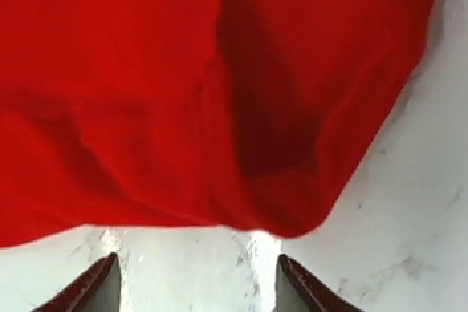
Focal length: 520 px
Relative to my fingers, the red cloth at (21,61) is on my left.
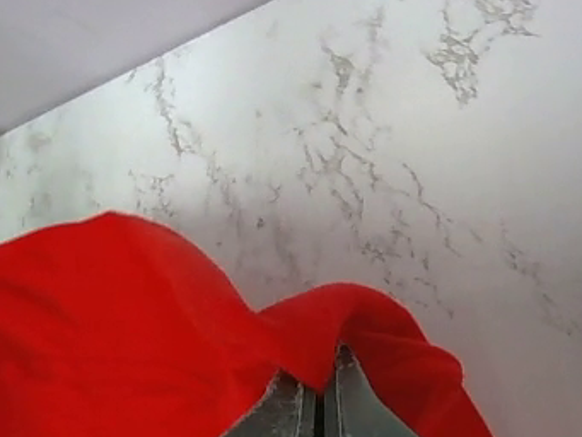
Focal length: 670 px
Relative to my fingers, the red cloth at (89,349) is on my left.
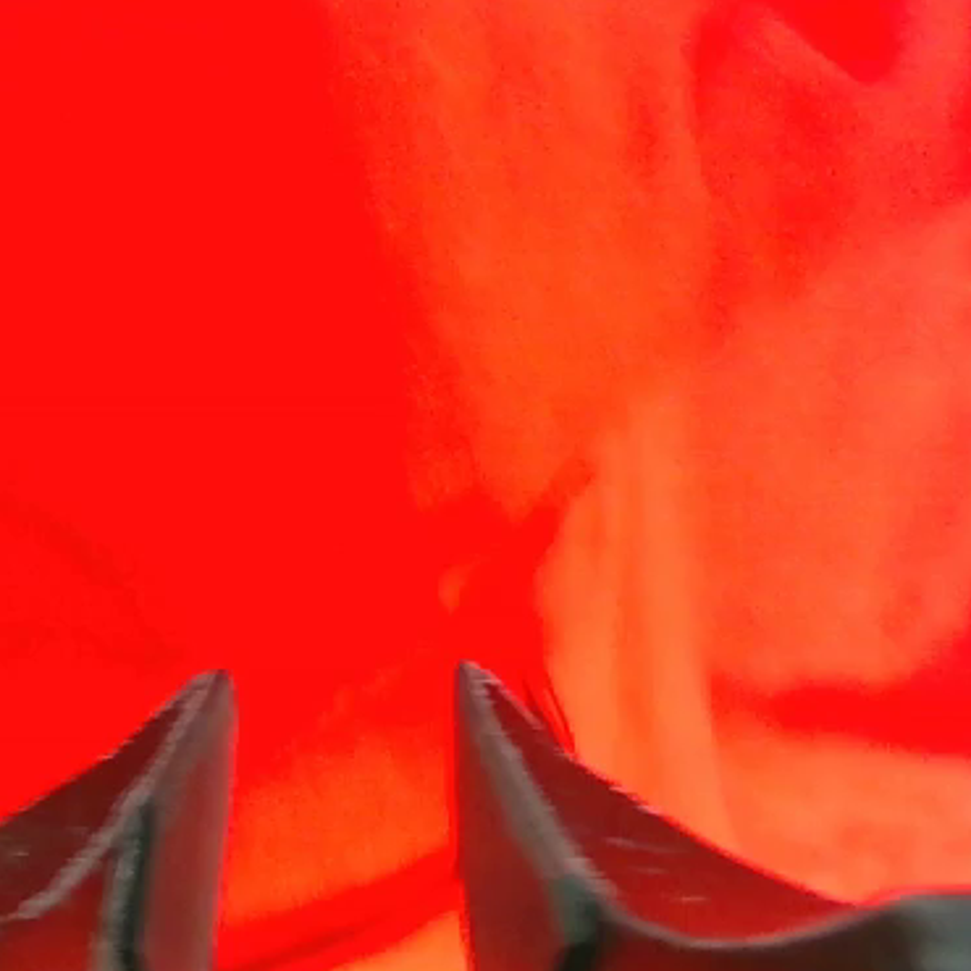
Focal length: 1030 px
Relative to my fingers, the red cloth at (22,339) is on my left.
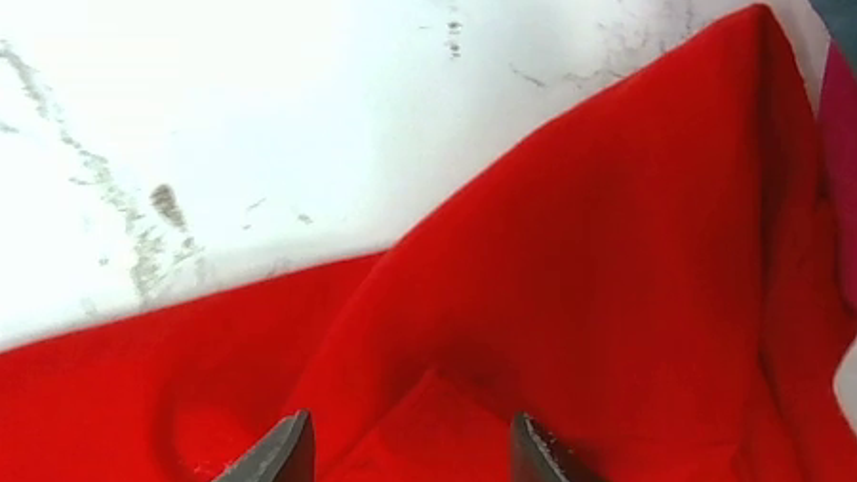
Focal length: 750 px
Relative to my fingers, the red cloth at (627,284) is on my right.
